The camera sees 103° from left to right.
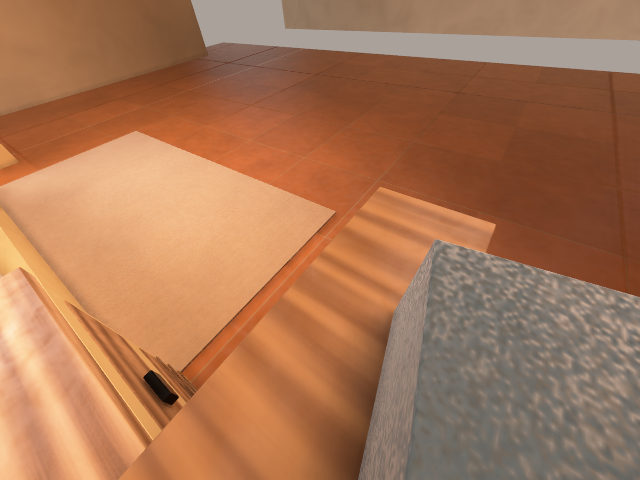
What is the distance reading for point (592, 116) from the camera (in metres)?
1.886

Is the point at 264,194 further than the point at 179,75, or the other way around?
the point at 179,75

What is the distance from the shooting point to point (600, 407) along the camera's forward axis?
10.6 cm

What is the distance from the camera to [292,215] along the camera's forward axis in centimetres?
132.7

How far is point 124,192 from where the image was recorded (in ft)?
5.183

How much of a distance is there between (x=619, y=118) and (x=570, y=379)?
2.841m

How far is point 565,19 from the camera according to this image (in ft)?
11.238

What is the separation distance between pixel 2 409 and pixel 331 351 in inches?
14.39

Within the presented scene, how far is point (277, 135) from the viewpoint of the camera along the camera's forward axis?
79.40 inches

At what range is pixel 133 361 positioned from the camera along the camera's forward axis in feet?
1.534

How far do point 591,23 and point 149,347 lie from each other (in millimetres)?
5778

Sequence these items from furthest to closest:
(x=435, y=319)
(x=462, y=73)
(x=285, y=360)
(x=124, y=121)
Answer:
(x=462, y=73)
(x=124, y=121)
(x=285, y=360)
(x=435, y=319)

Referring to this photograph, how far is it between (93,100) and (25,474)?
407.7 cm

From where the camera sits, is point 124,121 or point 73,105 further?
point 73,105

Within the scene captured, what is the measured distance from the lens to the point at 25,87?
2870 millimetres

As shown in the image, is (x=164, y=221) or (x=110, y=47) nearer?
(x=164, y=221)

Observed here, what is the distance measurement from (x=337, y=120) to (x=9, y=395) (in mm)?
2251

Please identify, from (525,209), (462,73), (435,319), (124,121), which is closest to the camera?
(435,319)

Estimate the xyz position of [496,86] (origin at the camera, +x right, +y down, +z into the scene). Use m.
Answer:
(1.689, -1.469, 2.434)

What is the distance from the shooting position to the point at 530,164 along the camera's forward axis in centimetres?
152.0

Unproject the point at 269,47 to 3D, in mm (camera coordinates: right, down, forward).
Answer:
(-879, -3350, 4427)

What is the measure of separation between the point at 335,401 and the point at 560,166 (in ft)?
6.485

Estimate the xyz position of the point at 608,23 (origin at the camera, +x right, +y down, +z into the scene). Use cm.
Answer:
(368.5, -276.5, 324.9)
